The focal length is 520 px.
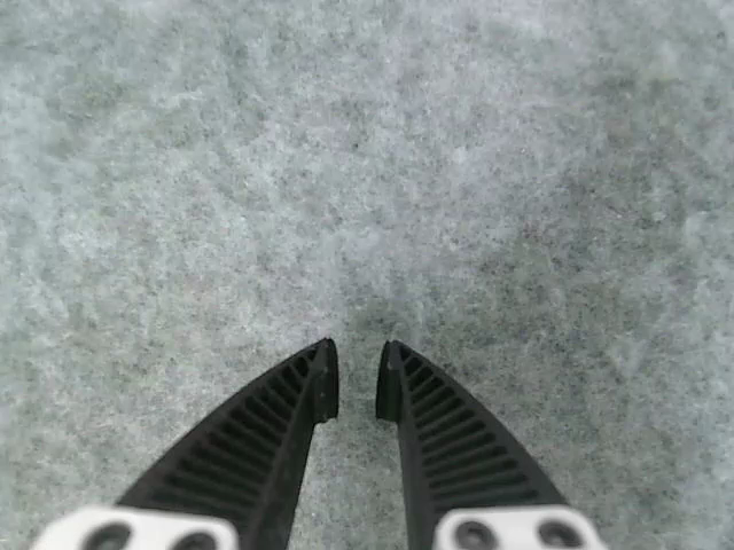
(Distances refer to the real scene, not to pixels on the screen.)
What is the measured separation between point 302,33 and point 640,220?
0.108 meters

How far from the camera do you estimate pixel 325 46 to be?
148 mm

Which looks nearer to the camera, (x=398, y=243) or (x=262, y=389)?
(x=262, y=389)

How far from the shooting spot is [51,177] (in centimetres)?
14.3

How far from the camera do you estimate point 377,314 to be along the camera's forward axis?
5.51 inches

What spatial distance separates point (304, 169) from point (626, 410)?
0.357 feet

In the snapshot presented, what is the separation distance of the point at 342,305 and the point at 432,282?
0.025m

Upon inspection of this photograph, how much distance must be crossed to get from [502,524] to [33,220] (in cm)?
14.1

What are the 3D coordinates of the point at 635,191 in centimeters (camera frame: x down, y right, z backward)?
(-2.3, 7.1, -14.4)

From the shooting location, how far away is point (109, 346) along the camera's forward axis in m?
0.139

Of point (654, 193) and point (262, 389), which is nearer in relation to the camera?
point (262, 389)

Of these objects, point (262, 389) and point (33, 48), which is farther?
point (33, 48)

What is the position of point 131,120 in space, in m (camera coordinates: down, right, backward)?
(-0.043, -0.069, -0.145)

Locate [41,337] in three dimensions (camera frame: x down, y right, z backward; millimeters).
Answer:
(17, -90, -139)

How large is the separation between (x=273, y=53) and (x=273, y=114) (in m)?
0.018

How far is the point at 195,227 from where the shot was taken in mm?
142

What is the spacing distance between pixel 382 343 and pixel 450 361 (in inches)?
0.74

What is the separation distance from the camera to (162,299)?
5.53 inches

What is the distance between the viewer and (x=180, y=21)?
0.148 metres

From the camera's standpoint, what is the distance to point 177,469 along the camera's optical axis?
8.6cm

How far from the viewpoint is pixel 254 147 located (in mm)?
144
